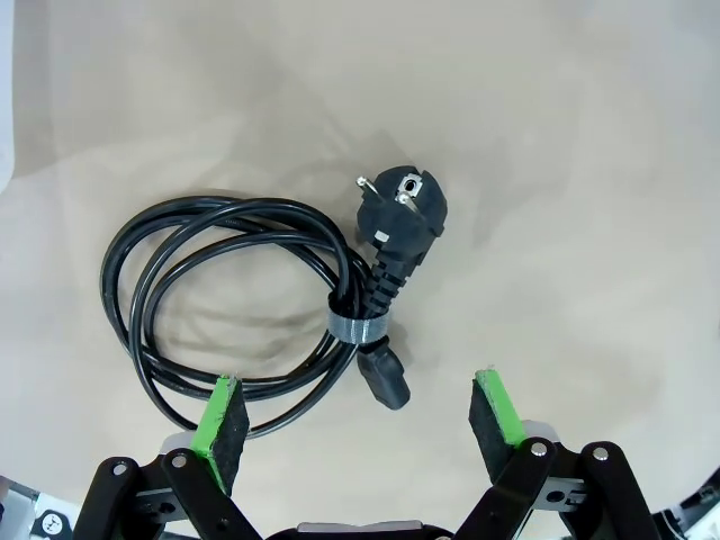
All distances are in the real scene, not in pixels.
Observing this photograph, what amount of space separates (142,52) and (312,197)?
0.10 meters

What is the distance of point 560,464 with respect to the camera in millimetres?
92

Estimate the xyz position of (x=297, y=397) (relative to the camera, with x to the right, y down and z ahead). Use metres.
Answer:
(-0.037, 0.073, 0.239)

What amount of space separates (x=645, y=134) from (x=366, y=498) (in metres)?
0.33

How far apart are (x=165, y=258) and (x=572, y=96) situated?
0.660ft

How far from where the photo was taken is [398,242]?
6.32 inches

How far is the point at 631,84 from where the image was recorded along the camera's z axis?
0.518 ft

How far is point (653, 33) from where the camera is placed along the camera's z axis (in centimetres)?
14.3

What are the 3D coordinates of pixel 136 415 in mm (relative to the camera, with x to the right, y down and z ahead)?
(-155, 96, 244)

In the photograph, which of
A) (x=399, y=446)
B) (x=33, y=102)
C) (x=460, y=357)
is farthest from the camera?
(x=399, y=446)

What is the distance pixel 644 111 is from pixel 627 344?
6.26 inches

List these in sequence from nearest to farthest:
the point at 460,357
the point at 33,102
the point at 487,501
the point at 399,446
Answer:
1. the point at 487,501
2. the point at 33,102
3. the point at 460,357
4. the point at 399,446

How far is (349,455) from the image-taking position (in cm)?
27.0

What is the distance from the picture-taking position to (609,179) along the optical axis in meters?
0.18

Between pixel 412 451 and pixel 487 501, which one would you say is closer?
pixel 487 501

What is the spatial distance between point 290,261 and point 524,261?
4.76 inches

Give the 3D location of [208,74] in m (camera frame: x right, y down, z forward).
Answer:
(-0.064, -0.087, 0.151)

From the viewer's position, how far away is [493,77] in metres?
0.16

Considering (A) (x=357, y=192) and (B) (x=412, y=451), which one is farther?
(B) (x=412, y=451)

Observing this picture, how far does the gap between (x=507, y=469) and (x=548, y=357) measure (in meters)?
0.17

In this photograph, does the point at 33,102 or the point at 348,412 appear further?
the point at 348,412

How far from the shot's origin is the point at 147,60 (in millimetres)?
144

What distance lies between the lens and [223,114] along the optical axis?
160mm
